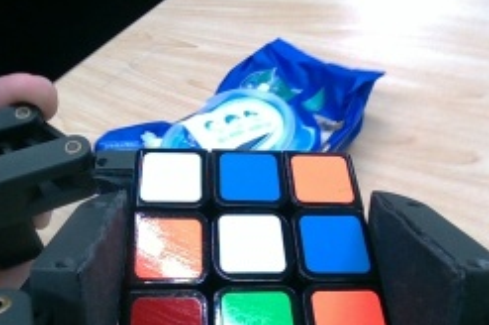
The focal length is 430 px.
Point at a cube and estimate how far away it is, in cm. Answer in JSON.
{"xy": [250, 246], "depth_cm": 9.2}
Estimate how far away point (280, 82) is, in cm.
33.8
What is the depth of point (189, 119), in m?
0.290
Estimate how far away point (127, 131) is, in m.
0.319
